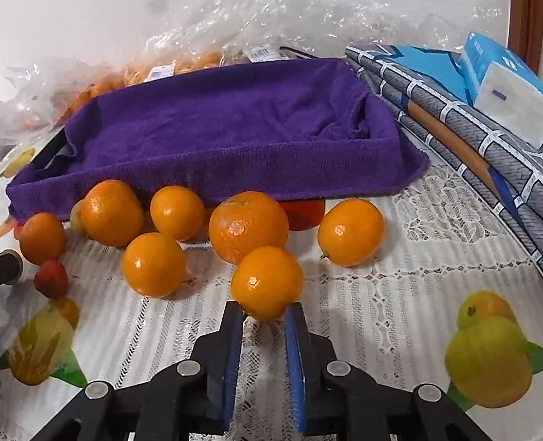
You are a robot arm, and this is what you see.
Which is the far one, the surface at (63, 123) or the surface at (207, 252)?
surface at (63, 123)

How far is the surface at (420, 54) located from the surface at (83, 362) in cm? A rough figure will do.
43

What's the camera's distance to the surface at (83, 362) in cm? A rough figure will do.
12

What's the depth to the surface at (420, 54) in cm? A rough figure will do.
29

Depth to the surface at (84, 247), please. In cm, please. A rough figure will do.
19

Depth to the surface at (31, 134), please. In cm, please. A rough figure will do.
39

